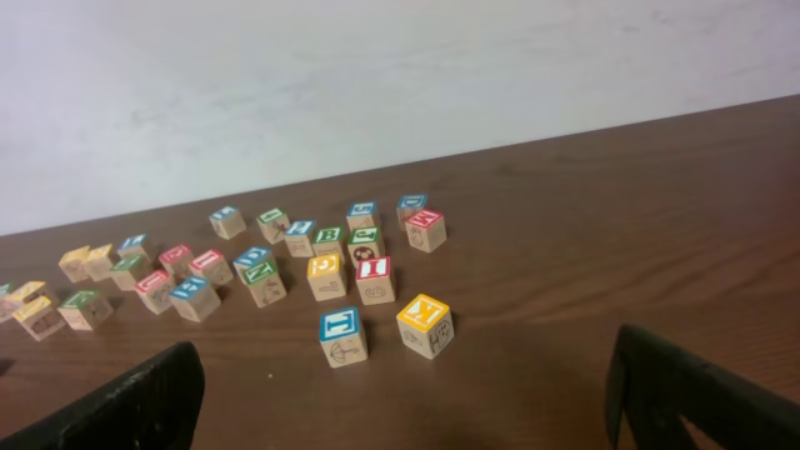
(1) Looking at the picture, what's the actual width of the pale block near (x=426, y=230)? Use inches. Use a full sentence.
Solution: A grasp on the pale block near (x=426, y=230) requires a jaw opening of about 1.6 inches.
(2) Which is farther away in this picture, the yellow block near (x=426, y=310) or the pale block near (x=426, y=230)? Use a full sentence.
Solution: Of the pair the yellow block near (x=426, y=310) and the pale block near (x=426, y=230), the one farther out is the pale block.
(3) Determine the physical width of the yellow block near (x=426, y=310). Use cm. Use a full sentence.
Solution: To fit around the yellow block near (x=426, y=310), the fingers should spread 2.7 centimetres.
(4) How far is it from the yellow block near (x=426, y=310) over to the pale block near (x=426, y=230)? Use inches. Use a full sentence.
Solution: The pale block near (x=426, y=230) lies at a distance from the yellow block near (x=426, y=310) of about 4.5 inches.
